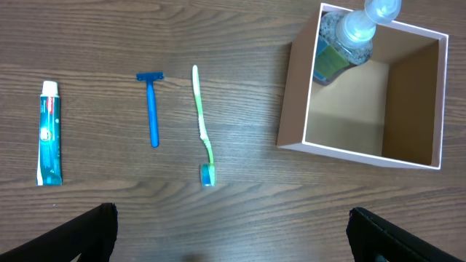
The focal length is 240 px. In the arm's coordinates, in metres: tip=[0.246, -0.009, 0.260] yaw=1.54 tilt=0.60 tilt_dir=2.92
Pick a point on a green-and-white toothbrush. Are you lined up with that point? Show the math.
Green-and-white toothbrush: at (207, 167)
Going straight down, the gripper lands at: (210, 176)
Error right in the picture ≈ -0.003 m
Error up in the picture ≈ 0.013 m
Picture right, in the arm's axes = (cos(yaw), sin(yaw)) = (cos(1.54), sin(1.54)) = (0.031, 1.000)
Picture up, in the arm's axes = (-sin(yaw), cos(yaw)) = (-1.000, 0.031)
Move = error right * picture right + error up * picture up = -0.003 * (0.031, 1.000) + 0.013 * (-1.000, 0.031) = (-0.013, -0.003) m
Goal = tip + move = (0.246, -0.009) + (-0.013, -0.003) = (0.233, -0.012) m
Distance to move = sqrt((-0.013)^2 + (-0.003)^2) = 0.013 m
Lined up (within 0.02 m)? 0.013 < 0.02, so yes
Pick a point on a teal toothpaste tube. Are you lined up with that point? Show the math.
Teal toothpaste tube: at (49, 164)
Going straight down, the gripper lands at: (210, 176)
Error right in the picture ≈ -0.224 m
Error up in the picture ≈ 0.015 m
Picture right, in the arm's axes = (cos(yaw), sin(yaw)) = (cos(1.54), sin(1.54)) = (0.031, 1.000)
Picture up, in the arm's axes = (-sin(yaw), cos(yaw)) = (-1.000, 0.031)
Move = error right * picture right + error up * picture up = -0.224 * (0.031, 1.000) + 0.015 * (-1.000, 0.031) = (-0.022, -0.224) m
Goal = tip + move = (0.246, -0.009) + (-0.022, -0.224) = (0.224, -0.233) m
Distance to move = sqrt((-0.022)^2 + (-0.224)^2) = 0.225 m
Lined up (within 0.02 m)? 0.225 >= 0.02, so no
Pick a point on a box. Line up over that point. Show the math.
Box: at (366, 119)
Going straight down, the gripper lands at: (210, 176)
Error right in the picture ≈ 0.267 m
Error up in the picture ≈ 0.095 m
Picture right, in the arm's axes = (cos(yaw), sin(yaw)) = (cos(1.54), sin(1.54)) = (0.031, 1.000)
Picture up, in the arm's axes = (-sin(yaw), cos(yaw)) = (-1.000, 0.031)
Move = error right * picture right + error up * picture up = 0.267 * (0.031, 1.000) + 0.095 * (-1.000, 0.031) = (-0.087, 0.270) m
Goal = tip + move = (0.246, -0.009) + (-0.087, 0.270) = (0.159, 0.261) m
Distance to move = sqrt((-0.087)^2 + 0.270^2) = 0.284 m
Lined up already (within 0.02 m)? 0.284 >= 0.02, so no
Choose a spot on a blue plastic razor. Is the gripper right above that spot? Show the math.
Blue plastic razor: at (151, 76)
Going straight down, the gripper lands at: (210, 176)
Error right in the picture ≈ -0.093 m
Error up in the picture ≈ 0.149 m
Picture right, in the arm's axes = (cos(yaw), sin(yaw)) = (cos(1.54), sin(1.54)) = (0.031, 1.000)
Picture up, in the arm's axes = (-sin(yaw), cos(yaw)) = (-1.000, 0.031)
Move = error right * picture right + error up * picture up = -0.093 * (0.031, 1.000) + 0.149 * (-1.000, 0.031) = (-0.152, -0.088) m
Goal = tip + move = (0.246, -0.009) + (-0.152, -0.088) = (0.094, -0.097) m
Distance to move = sqrt((-0.152)^2 + (-0.088)^2) = 0.176 m
Lined up (within 0.02 m)? 0.176 >= 0.02, so no
